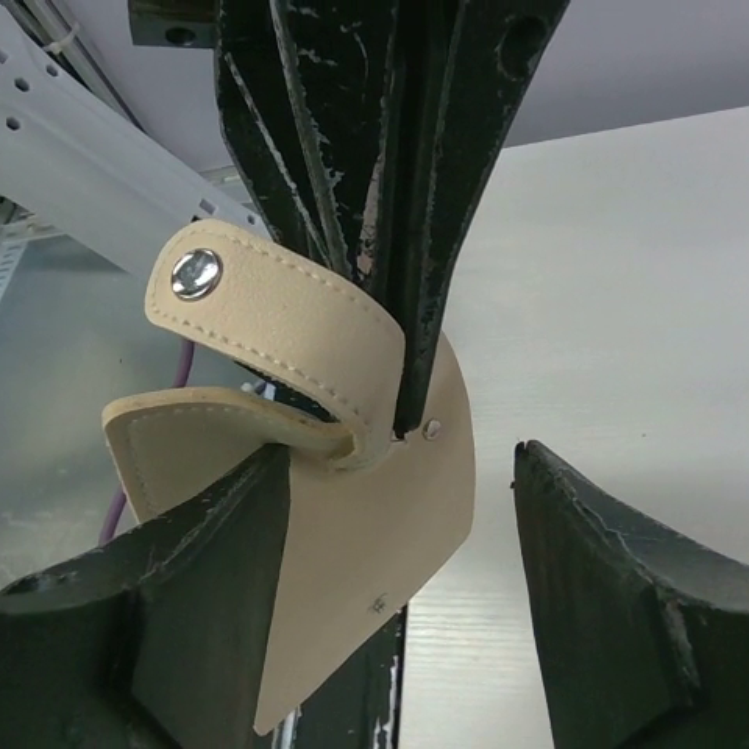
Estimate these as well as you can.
Question: Relative to the hand, does the beige card holder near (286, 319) fall on the left or right?
A) right B) left
Answer: B) left

